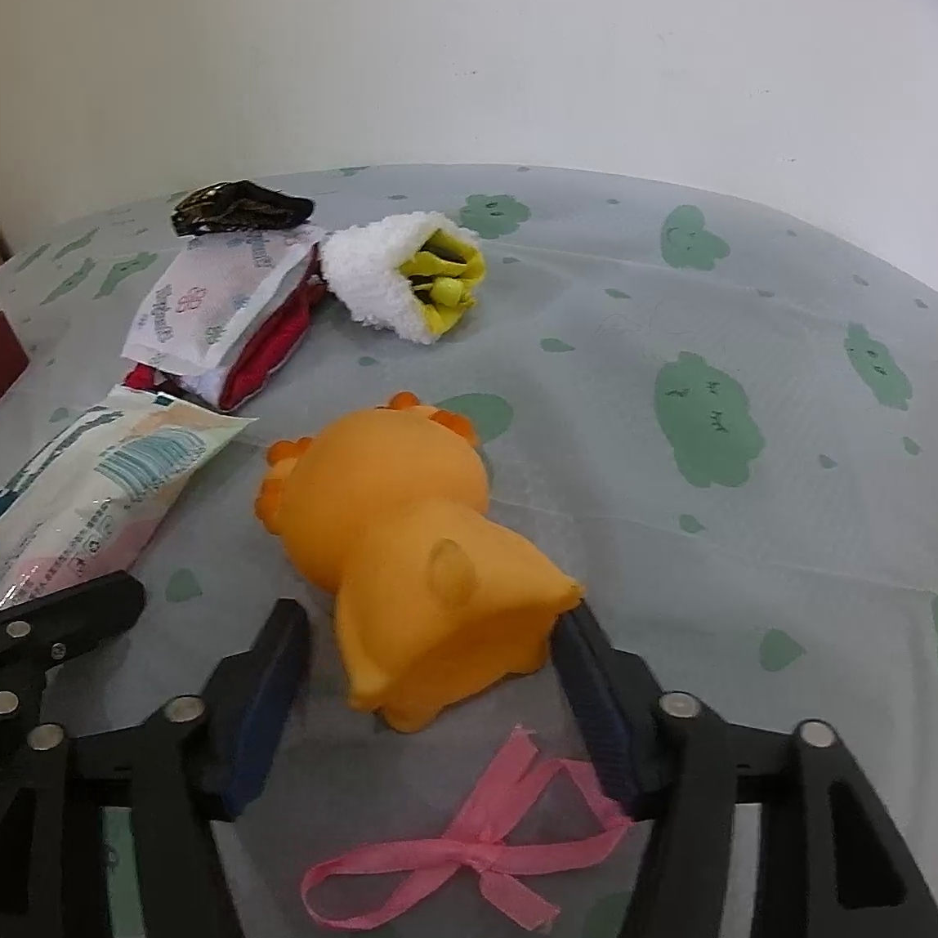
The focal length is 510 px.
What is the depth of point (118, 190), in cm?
43.7
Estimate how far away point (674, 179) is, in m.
0.262
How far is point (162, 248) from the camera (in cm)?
31.6
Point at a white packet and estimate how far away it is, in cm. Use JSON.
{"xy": [85, 504], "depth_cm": 12.6}
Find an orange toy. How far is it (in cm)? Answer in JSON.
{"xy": [375, 504], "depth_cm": 10.0}
